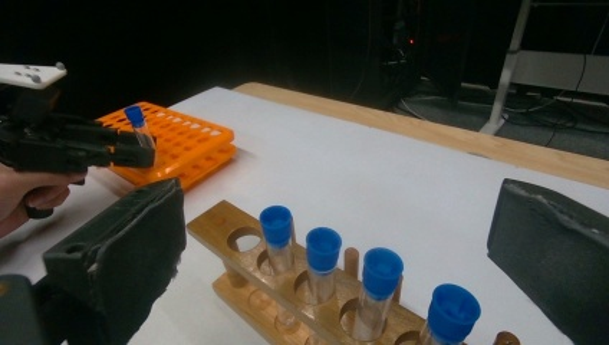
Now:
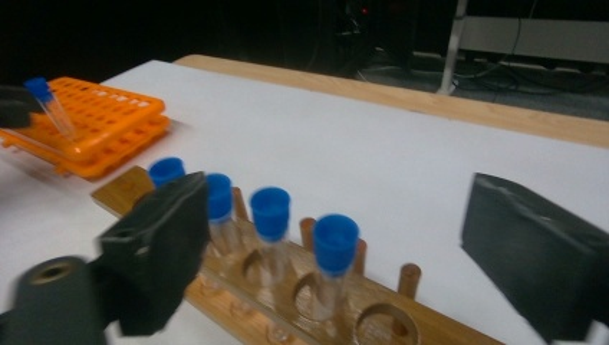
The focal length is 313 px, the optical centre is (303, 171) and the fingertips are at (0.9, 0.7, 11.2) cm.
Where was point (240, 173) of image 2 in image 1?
[301, 205]
